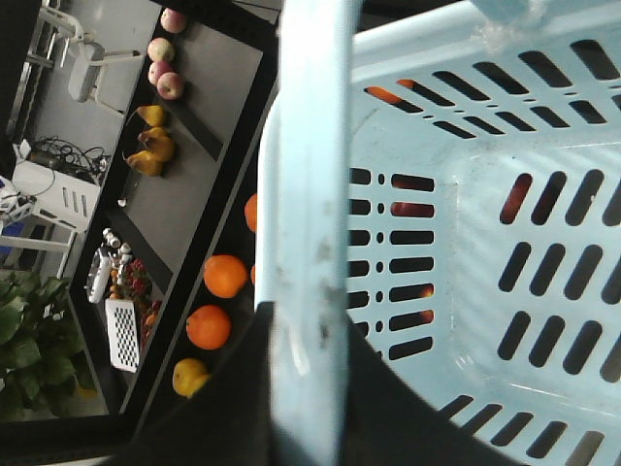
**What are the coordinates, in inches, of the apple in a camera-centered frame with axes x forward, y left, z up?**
56.2, 15.2, 15.2

